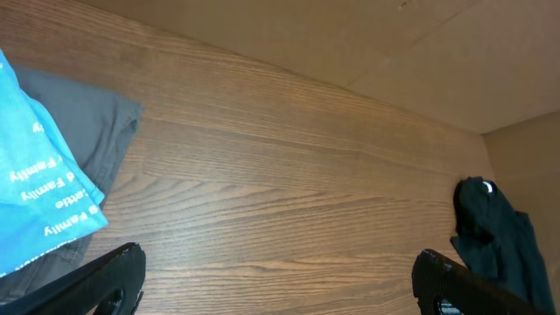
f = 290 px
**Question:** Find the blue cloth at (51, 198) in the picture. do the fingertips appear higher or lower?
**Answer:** The fingertips are lower in the picture.

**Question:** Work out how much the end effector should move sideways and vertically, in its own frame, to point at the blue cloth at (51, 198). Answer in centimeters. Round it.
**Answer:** Go 22 cm left and 8 cm down.

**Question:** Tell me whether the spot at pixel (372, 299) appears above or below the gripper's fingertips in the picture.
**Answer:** The spot at pixel (372, 299) appears below the gripper's fingertips in the picture.

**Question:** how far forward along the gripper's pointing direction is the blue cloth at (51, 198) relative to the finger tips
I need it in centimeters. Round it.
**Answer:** Still 15 cm.

